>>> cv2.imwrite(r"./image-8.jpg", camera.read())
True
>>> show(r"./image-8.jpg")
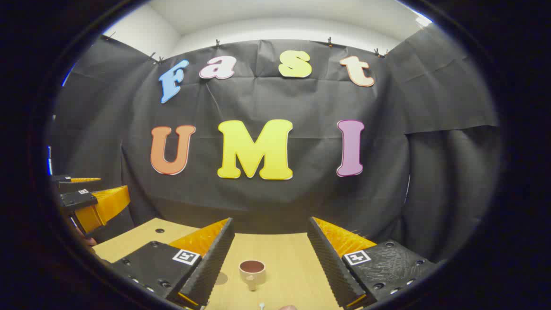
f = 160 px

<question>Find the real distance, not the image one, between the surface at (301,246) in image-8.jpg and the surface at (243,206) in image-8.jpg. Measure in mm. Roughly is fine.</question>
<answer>Straight line: 339 millimeters.</answer>
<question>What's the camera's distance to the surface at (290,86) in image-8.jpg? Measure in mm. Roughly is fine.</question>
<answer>724 millimeters from the camera.</answer>
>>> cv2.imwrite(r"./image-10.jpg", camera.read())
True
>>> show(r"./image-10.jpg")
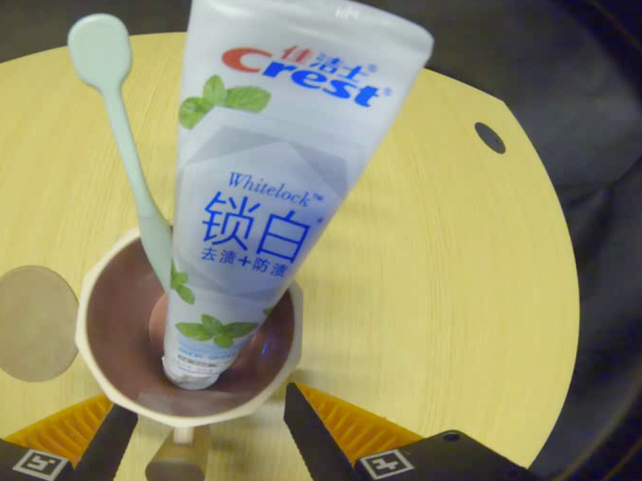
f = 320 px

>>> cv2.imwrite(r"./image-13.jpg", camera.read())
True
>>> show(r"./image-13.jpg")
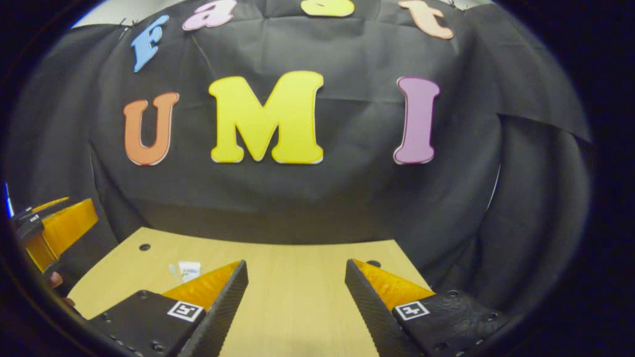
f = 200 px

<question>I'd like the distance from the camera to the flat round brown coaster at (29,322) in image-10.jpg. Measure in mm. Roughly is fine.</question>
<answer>That's 132 millimeters.</answer>
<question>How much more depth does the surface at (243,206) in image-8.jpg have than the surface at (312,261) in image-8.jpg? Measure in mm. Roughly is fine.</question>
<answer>Looks like 236 millimeters.</answer>
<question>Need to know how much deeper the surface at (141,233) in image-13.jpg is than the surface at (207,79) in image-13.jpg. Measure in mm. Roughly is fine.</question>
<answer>The surface at (141,233) in image-13.jpg sits 105 millimeters further back.</answer>
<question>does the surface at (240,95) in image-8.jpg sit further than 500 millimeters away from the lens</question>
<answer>Yep</answer>
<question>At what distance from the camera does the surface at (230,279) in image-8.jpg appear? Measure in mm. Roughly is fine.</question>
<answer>I'd say 323 millimeters.</answer>
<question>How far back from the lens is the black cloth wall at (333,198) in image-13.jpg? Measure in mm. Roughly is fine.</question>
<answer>Roughly 600 millimeters from the viewpoint.</answer>
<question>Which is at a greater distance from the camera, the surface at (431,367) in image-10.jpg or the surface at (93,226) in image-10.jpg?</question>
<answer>Probably the surface at (431,367) in image-10.jpg.</answer>
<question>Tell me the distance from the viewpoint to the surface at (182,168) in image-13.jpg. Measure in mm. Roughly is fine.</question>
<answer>I'd estimate 566 millimeters.</answer>
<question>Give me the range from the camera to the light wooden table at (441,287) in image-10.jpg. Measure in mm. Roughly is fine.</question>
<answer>That's 237 millimeters.</answer>
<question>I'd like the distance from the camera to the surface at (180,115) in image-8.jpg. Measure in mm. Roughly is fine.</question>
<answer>Its depth is about 730 millimeters.</answer>
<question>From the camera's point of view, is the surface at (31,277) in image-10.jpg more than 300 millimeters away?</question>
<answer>Nope</answer>
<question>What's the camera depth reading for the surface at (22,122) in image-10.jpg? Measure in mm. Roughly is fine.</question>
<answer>Looks like 178 millimeters.</answer>
